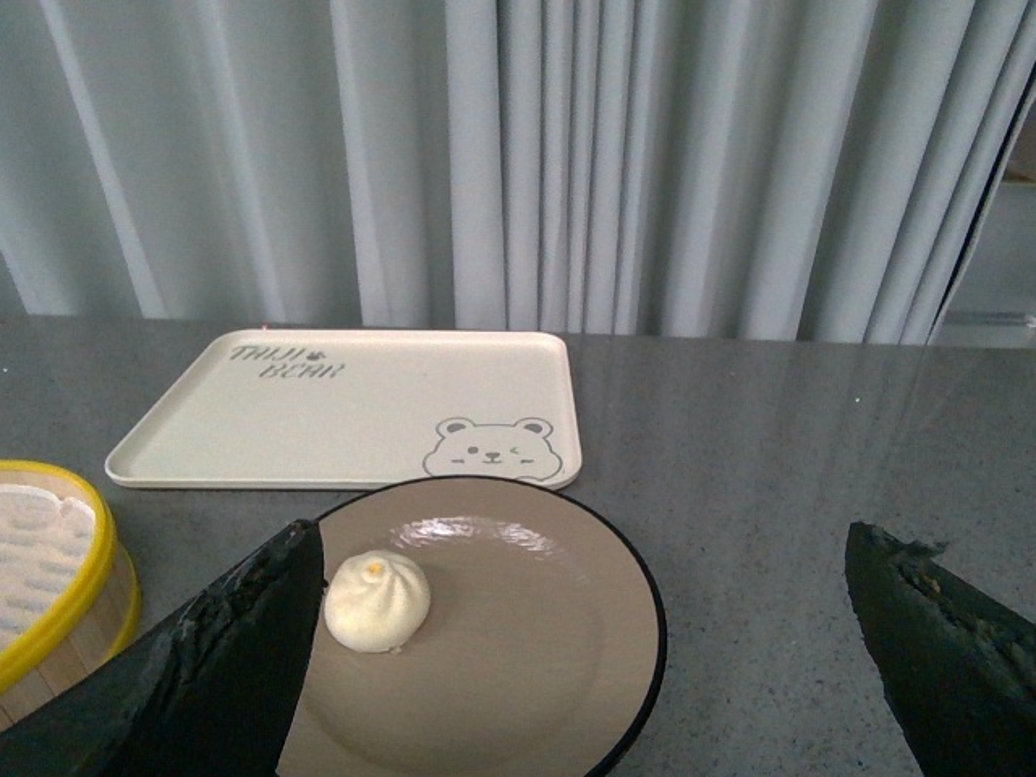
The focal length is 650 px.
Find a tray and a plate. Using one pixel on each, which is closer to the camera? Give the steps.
Tray: pixel (279, 408), depth ≈ 59.5 cm
Plate: pixel (530, 670), depth ≈ 33.9 cm
Compare the depths: 33.9 < 59.5
Closer to the camera: plate
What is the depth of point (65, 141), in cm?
67.5
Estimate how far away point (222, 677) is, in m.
0.073
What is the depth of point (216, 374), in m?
0.650
